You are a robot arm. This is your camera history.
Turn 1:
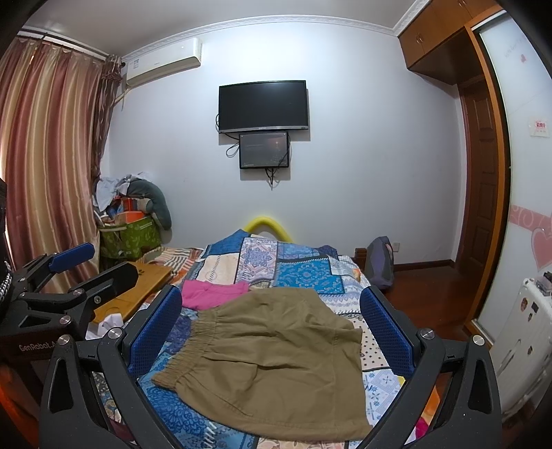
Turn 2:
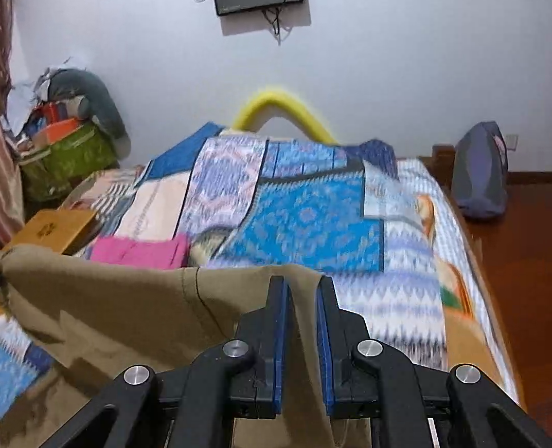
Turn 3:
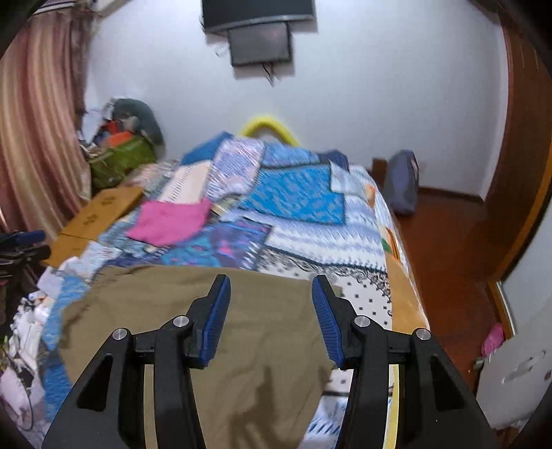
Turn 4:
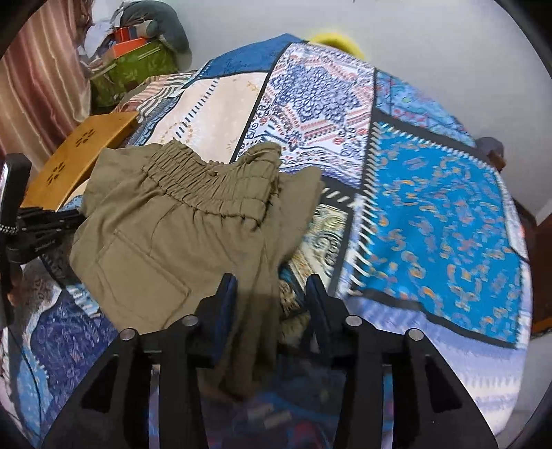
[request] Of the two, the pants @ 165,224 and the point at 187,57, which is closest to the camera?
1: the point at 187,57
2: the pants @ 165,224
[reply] 2
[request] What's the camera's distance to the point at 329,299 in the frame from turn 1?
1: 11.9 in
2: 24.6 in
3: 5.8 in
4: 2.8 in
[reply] 2
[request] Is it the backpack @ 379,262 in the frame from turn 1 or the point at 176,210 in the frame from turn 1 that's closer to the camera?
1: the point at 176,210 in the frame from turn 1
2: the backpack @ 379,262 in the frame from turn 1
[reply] 2
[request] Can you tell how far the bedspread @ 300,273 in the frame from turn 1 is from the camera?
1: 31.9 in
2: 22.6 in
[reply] 1
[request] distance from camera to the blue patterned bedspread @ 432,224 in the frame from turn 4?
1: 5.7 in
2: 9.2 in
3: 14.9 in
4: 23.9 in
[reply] 1
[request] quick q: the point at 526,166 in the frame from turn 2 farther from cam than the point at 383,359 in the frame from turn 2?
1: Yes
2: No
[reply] 1
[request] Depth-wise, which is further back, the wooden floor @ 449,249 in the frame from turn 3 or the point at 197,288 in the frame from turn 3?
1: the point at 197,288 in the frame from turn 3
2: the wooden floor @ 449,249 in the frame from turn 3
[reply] 2
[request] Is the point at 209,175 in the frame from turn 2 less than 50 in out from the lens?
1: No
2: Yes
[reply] 2
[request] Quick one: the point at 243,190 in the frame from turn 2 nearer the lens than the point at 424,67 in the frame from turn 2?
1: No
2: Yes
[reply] 2
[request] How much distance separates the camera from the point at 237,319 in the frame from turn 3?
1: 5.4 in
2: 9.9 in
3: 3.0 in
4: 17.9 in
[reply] 2
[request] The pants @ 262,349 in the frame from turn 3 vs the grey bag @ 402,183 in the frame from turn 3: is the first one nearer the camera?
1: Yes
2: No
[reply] 1
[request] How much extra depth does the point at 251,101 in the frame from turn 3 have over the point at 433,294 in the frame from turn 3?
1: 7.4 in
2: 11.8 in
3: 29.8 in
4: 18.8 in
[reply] 4
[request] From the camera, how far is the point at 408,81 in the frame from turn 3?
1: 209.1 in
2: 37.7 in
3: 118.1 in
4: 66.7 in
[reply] 2
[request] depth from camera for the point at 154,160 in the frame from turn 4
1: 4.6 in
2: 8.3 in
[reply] 2
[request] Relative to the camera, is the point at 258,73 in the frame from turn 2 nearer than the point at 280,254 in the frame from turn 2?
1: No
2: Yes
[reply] 1
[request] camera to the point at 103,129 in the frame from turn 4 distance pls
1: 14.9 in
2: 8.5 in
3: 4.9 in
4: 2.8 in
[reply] 1
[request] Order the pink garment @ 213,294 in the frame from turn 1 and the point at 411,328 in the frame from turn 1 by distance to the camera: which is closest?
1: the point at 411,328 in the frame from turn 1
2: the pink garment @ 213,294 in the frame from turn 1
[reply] 1
